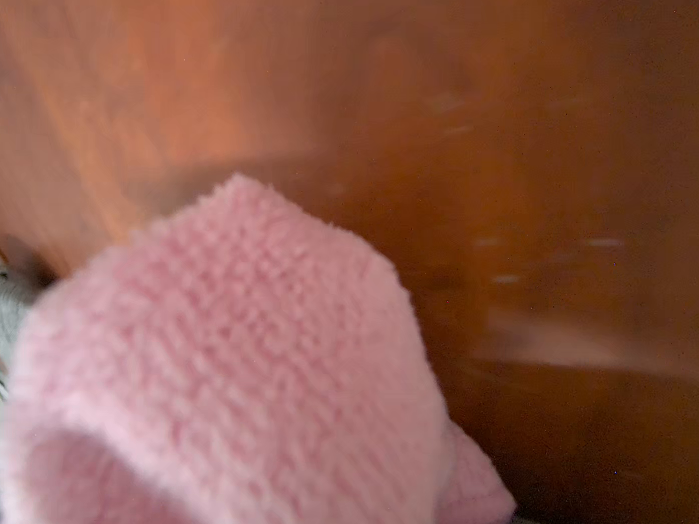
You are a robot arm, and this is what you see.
Camera-to-spot at pixel (526, 428) range?
=> about 9.2 cm
Camera-to-spot at pixel (515, 388) range?
=> about 8.7 cm
Camera-to-spot at pixel (665, 235) range?
=> about 5.8 cm
Camera-to-spot at pixel (570, 293) range?
=> about 6.9 cm
Camera-to-spot at pixel (141, 99) range?
=> about 8.9 cm
Camera-to-spot at pixel (594, 430) range?
=> about 8.3 cm
is the camera less than 3 cm away from the spot at pixel (673, 335)
Write 1 for yes and 0 for no.
=> 0
